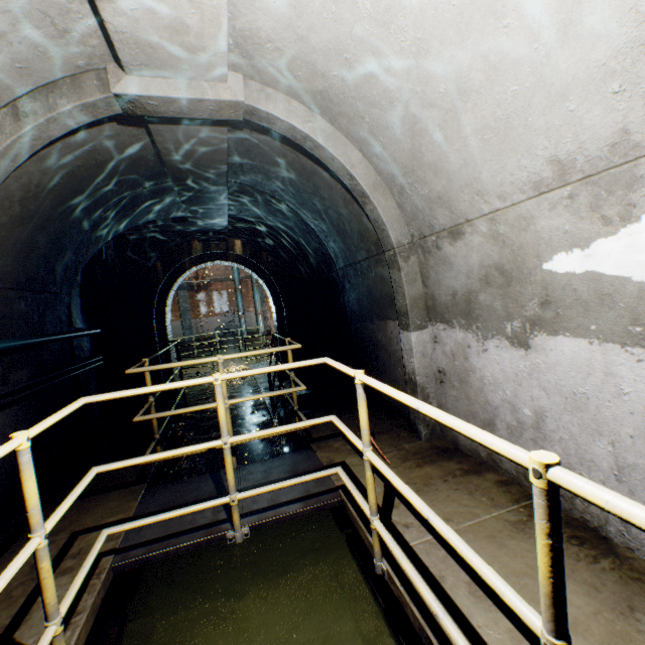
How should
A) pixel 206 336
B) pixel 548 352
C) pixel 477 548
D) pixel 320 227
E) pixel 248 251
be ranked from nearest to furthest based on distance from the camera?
1. pixel 477 548
2. pixel 548 352
3. pixel 320 227
4. pixel 248 251
5. pixel 206 336

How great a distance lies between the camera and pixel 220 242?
956 cm

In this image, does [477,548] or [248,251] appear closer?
[477,548]

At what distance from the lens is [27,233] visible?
12.0 ft

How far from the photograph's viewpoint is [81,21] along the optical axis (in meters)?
2.24

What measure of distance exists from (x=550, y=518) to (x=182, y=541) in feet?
8.69

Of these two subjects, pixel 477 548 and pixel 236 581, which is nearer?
pixel 477 548

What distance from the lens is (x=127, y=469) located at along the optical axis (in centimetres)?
381

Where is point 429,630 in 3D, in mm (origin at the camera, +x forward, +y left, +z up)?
(1640, -546, -1565)

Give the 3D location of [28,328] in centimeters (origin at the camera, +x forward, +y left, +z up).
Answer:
(401, 365, -7)

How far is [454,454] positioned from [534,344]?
153cm

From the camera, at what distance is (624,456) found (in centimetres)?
192

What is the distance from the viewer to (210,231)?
320 inches

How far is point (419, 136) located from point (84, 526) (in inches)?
172

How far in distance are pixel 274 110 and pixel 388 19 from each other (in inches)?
52.8

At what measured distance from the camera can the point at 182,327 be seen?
22641 millimetres

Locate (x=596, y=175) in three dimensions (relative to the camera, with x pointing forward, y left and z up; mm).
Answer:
(1771, -1503, 805)

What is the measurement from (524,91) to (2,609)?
4507 millimetres

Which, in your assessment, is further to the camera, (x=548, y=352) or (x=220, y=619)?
(x=220, y=619)

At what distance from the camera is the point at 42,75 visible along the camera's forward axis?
8.13ft

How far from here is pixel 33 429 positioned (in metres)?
1.64

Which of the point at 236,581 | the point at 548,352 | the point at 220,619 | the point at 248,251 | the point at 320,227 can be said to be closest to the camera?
the point at 548,352

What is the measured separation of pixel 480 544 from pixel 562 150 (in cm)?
251
